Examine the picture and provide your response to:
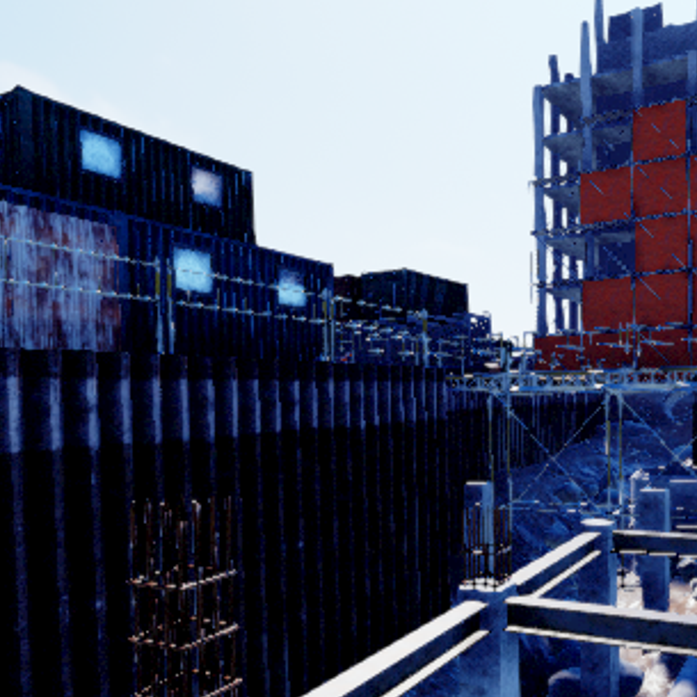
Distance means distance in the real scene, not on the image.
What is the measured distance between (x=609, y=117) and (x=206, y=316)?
48.1 m

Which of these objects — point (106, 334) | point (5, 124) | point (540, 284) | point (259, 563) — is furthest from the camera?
point (540, 284)

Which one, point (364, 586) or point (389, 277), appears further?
point (389, 277)

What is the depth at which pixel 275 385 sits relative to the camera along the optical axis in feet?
41.9

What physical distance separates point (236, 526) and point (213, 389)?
220cm

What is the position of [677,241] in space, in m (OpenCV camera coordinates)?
(23.50, -7.60, 49.83)

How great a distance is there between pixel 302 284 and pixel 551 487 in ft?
60.1

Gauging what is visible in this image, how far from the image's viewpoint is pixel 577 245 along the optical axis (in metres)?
59.7

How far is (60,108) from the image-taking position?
15.9m

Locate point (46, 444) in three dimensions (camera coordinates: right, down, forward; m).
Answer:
(-3.55, 1.22, 9.50)

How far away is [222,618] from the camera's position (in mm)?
11618

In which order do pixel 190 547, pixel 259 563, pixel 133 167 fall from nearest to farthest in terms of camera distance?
pixel 190 547 → pixel 259 563 → pixel 133 167

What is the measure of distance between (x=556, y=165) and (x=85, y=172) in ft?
172

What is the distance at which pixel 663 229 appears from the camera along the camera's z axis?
50460 mm

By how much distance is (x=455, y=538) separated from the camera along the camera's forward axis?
85.4 ft

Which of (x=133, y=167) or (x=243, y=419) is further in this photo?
(x=133, y=167)

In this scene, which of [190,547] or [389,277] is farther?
[389,277]

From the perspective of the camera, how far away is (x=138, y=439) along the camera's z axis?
10.7 metres

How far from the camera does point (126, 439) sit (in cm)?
1035

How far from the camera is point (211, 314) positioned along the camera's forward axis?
1522 centimetres

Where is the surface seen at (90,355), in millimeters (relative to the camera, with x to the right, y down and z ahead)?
(-3188, 150, 10035)

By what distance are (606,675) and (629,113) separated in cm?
4970

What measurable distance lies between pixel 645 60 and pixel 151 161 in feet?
173
